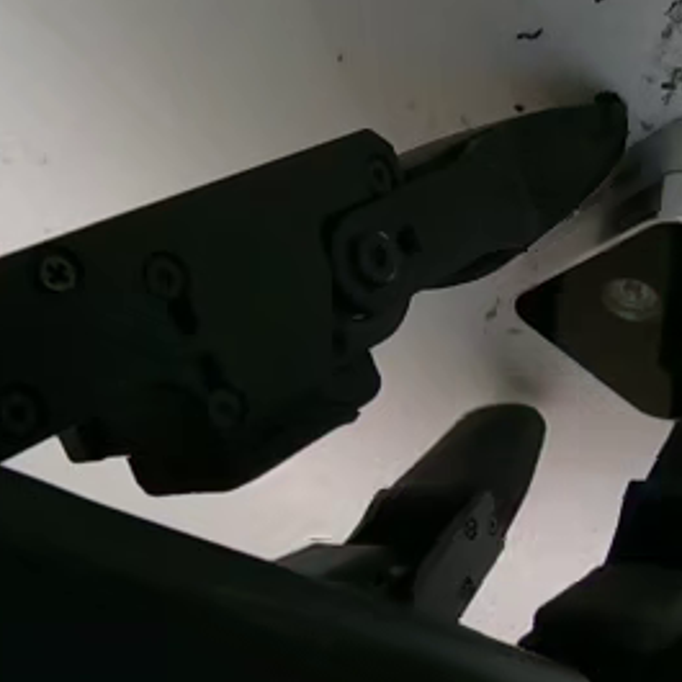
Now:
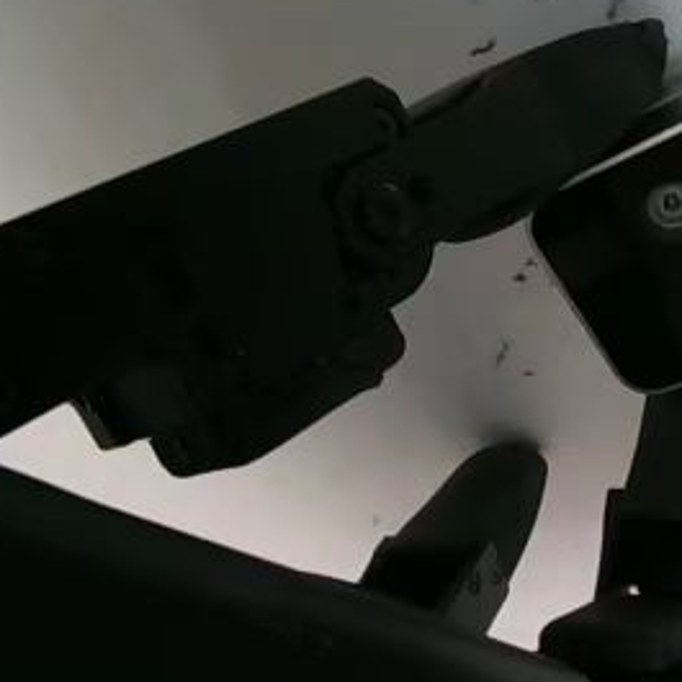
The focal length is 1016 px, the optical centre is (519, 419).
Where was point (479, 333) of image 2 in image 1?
[477, 288]
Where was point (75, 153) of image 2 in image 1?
[103, 35]
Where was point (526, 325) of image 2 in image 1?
hidden
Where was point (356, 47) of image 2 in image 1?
[403, 5]
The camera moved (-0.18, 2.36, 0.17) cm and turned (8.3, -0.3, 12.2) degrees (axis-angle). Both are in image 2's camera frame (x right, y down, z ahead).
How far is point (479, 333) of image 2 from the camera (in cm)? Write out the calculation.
In image 1: (477, 288)
Lens distortion: small
Corrected for the turn = (477, 288) rotated by (-8.3, 0.3, -12.2) degrees = (472, 446)
Parallax in y = 446 - 333 = 113 px
Pixels from centre = 446 - 419 = 27 px
Depth = (focal length × move down - pixels from centre × move ahead) / parallax = (1016 × 2.36 - 27 × 0.17) / 113 = (2397.76 - 4.59) / 113 = 2393.17 / 113 = 21.2 cm
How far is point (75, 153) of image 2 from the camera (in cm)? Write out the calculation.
In image 1: (103, 35)
Lens distortion: small
Corrected for the turn = (103, 35) rotated by (-8.3, 0.3, -12.2) degrees = (70, 286)
Parallax in y = 286 - 153 = 133 px
Pixels from centre = 286 - 419 = -133 px
Depth = (focal length × move down - pixels from centre × move ahead) / parallax = (1016 × 2.36 - (-133) × 0.17) / 133 = (2397.76 - (-22.61)) / 133 = 2420.37 / 133 = 18.2 cm
